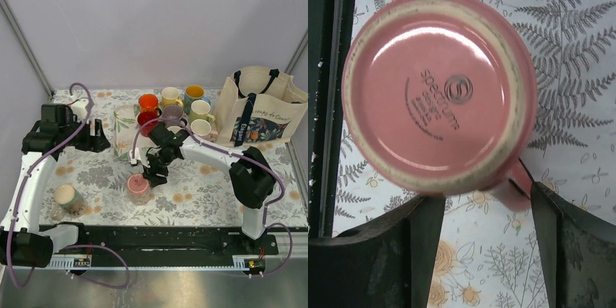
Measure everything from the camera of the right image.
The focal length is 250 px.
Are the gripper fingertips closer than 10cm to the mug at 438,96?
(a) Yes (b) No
a
